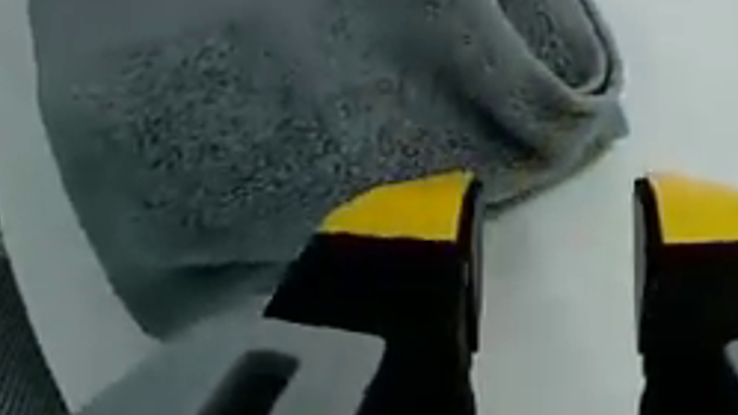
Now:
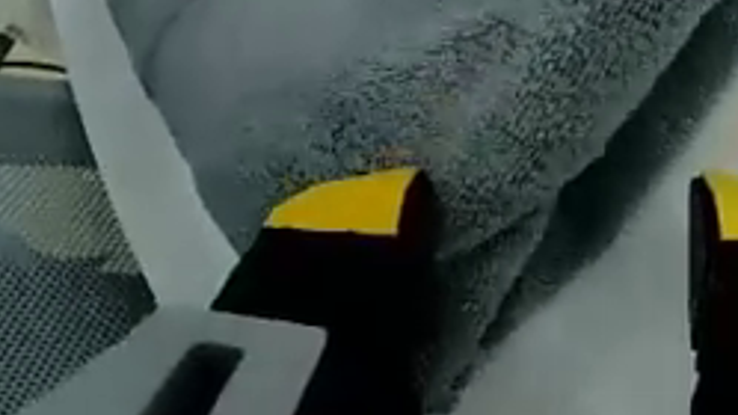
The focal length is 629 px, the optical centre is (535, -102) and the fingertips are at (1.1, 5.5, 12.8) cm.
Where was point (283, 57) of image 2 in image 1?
[148, 34]
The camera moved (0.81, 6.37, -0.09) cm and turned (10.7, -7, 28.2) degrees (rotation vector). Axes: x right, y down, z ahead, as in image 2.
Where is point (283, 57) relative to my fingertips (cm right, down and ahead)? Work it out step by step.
Same point in image 1: (148, 34)
Lens distortion: too large to triangulate
Estimated depth ≈ 14.6 cm
Right of the camera ≈ -6.4 cm
Down from the camera ≈ 4.0 cm
From the fingertips = (right, down, depth) − fingertips = (-6.4, 4.0, 14.6) − (1.1, 5.5, 12.8) = (-7.5, -1.5, 1.8) cm
If I closed now, would that point be between the fingertips? no
